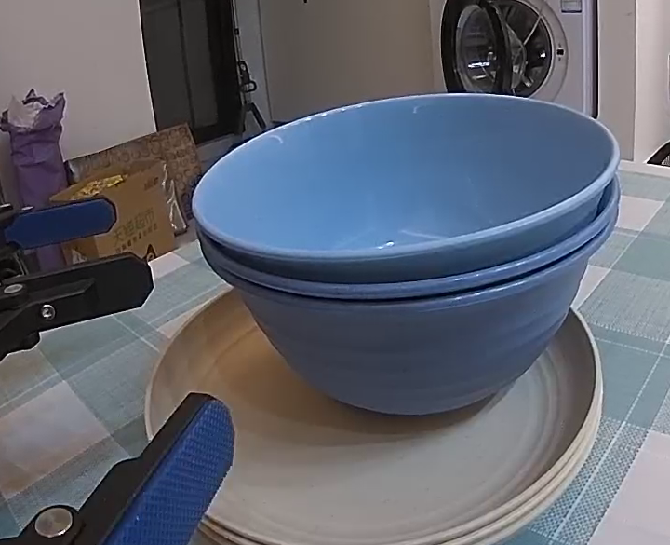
Prompt: How far into the scene is the spot at pixel (402, 357), counting from the camera?
Response: 18.2 cm.

Prompt: The spot at pixel (522, 414) or the spot at pixel (41, 397), which one's closer?
Response: The spot at pixel (522, 414).

Prompt: depth check: the spot at pixel (125, 99) vs the spot at pixel (227, 271), which is farther
Response: The spot at pixel (125, 99).

